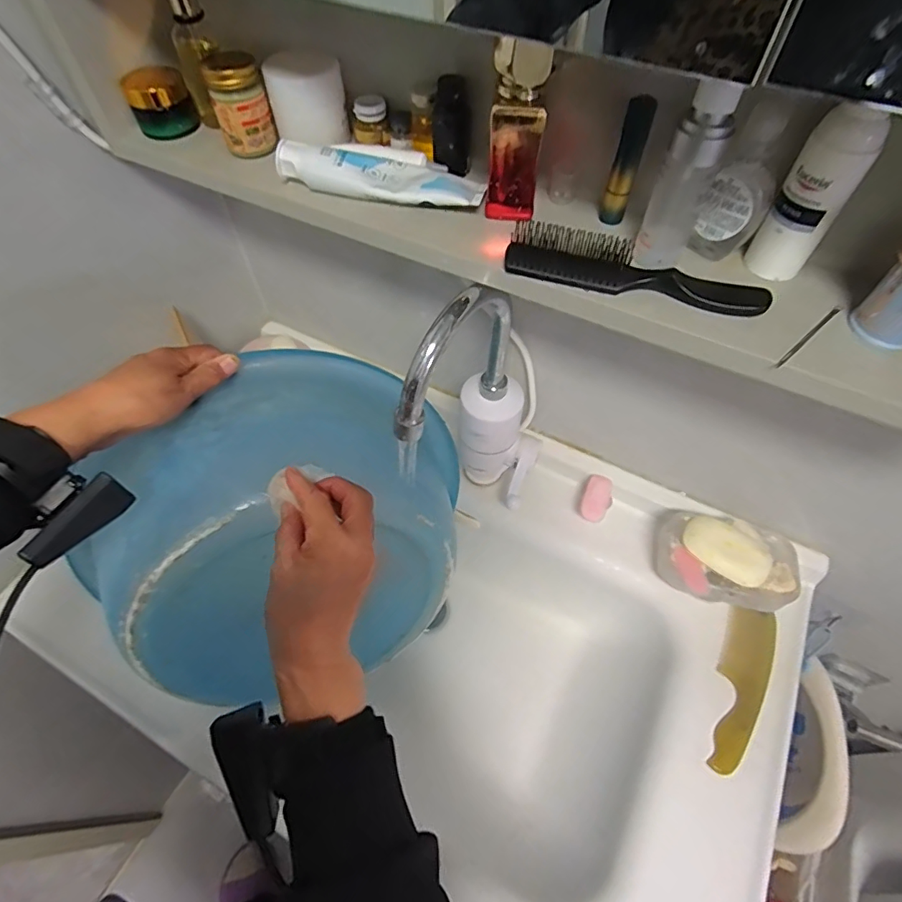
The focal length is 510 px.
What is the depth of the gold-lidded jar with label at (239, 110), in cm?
41.0
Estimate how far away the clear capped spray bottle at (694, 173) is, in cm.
30.3
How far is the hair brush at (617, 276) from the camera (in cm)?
33.4
